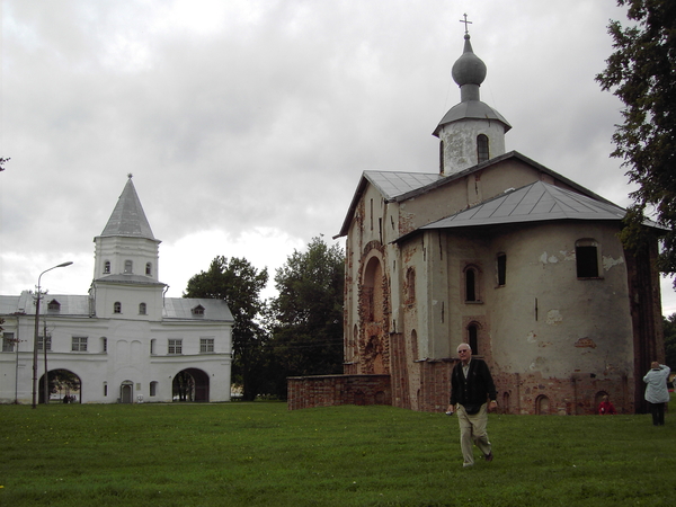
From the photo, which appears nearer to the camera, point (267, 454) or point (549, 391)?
point (267, 454)

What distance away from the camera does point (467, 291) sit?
83.6 ft

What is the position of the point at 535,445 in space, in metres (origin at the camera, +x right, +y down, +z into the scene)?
(3.30, 3.21, 11.60)

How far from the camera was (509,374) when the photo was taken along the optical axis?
23.6 meters

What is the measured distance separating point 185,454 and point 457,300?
15.2m

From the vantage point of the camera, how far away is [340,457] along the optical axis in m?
10.9

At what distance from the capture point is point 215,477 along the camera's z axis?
936 centimetres

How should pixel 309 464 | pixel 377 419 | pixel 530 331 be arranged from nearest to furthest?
1. pixel 309 464
2. pixel 377 419
3. pixel 530 331

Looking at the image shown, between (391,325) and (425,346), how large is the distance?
4.22m

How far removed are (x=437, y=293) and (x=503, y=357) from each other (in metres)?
3.18

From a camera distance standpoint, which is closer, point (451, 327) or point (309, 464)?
point (309, 464)

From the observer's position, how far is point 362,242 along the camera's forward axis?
34688mm

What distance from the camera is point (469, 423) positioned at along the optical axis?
966 cm

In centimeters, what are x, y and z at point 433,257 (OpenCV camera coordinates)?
(345, 14, 2519)

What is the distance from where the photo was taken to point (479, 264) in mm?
25406

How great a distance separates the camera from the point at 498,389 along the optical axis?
79.8ft

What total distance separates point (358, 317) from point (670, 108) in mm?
22240

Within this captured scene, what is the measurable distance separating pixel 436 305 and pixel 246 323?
37.6 meters

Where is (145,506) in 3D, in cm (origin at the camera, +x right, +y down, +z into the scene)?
(-210, 277, 761)

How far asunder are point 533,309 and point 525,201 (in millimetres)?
4029

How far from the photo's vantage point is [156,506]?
759cm

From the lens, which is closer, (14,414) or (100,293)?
(14,414)

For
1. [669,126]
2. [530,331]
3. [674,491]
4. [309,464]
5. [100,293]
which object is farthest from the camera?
[100,293]
